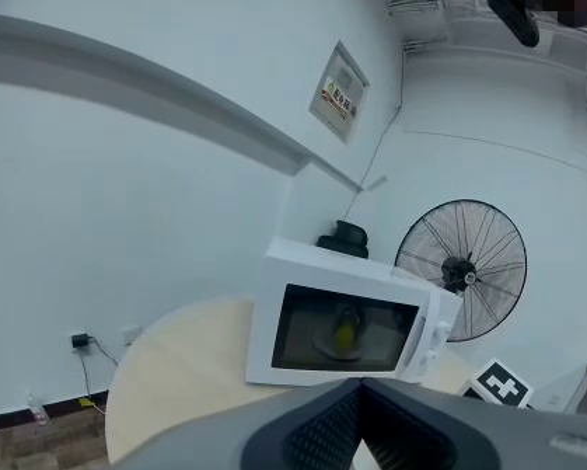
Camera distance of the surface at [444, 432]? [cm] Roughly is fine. 4 centimetres.
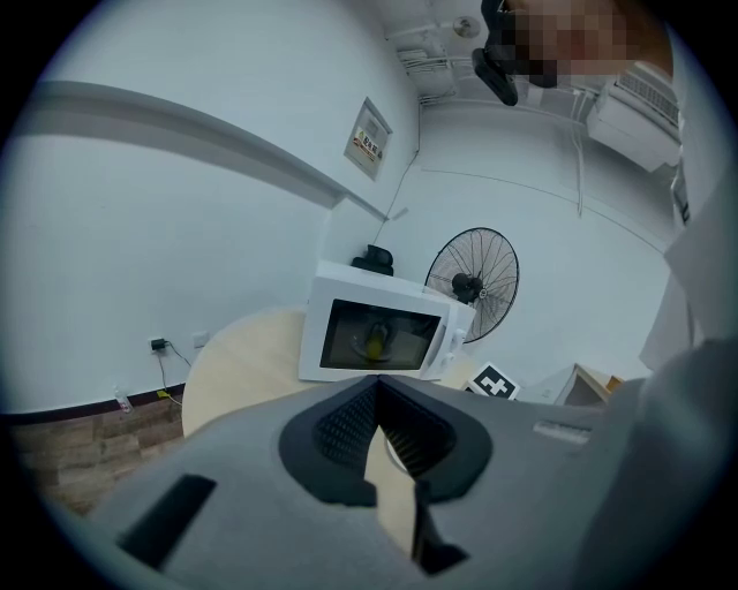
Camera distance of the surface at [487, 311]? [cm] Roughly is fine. 100 centimetres.
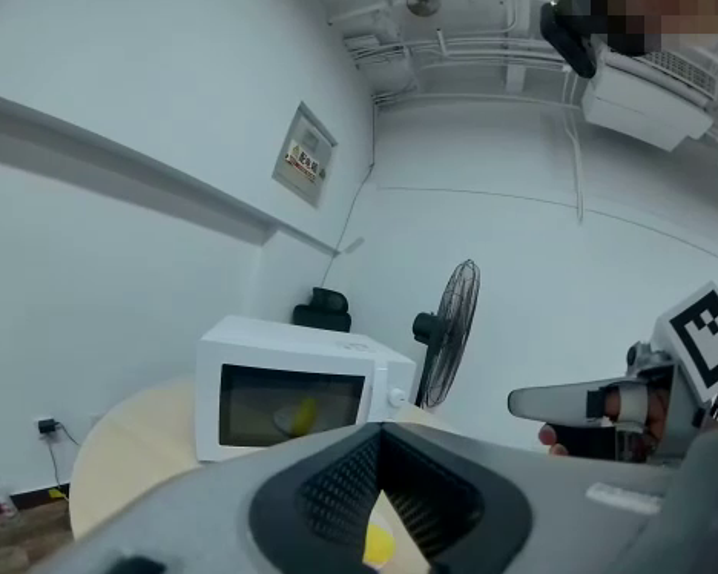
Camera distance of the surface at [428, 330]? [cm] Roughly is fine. 111 centimetres.
